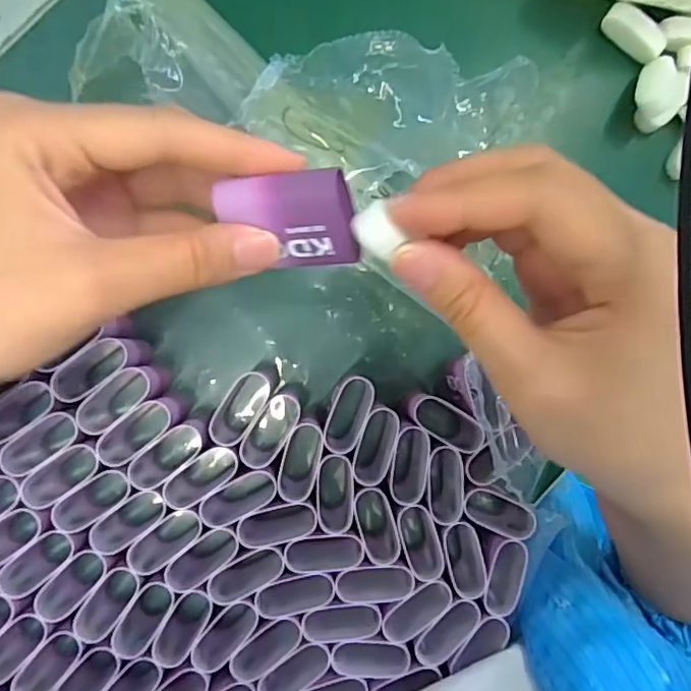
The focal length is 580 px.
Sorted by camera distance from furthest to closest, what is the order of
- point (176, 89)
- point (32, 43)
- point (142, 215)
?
point (32, 43), point (176, 89), point (142, 215)

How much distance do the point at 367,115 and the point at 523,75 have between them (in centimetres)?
8.2

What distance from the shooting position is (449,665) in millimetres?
261

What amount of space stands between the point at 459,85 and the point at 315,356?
15.4 centimetres

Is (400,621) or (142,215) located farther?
(400,621)

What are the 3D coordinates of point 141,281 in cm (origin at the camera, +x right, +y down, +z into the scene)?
(-5.8, -1.8, 17.0)

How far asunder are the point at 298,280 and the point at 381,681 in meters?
0.188

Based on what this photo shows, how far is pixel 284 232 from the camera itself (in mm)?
189

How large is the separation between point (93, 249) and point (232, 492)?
0.162 m

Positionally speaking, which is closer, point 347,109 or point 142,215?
point 142,215

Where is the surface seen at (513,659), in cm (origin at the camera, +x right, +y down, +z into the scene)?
(7.2, 13.5, 24.9)

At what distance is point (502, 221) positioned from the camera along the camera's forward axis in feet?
0.534

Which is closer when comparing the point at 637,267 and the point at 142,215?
the point at 637,267

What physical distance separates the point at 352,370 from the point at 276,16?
0.606 feet

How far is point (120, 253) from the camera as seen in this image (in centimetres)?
16.7

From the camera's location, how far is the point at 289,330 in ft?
0.977

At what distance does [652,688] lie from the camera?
0.216 m

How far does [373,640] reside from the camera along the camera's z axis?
25.5 centimetres

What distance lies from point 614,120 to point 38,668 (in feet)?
1.280

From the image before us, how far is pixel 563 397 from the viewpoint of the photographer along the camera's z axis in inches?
6.55

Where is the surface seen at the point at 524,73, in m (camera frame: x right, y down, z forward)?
(0.089, -0.135, 0.288)

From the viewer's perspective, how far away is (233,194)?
186 mm

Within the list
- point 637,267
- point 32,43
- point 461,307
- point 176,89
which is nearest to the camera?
point 637,267
